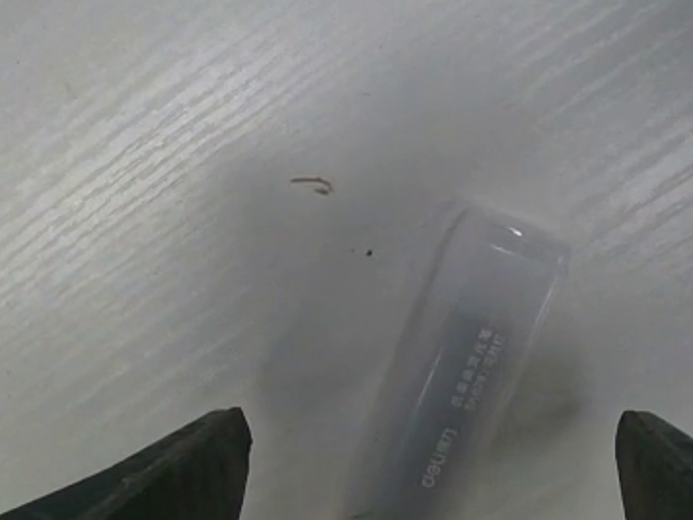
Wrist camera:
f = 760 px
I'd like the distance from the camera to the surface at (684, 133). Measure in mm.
142
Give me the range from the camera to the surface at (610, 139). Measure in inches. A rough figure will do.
6
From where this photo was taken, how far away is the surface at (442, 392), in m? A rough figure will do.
0.15
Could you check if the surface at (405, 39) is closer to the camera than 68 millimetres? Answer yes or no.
No
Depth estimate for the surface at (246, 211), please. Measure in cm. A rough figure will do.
15
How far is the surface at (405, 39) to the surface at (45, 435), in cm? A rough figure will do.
11
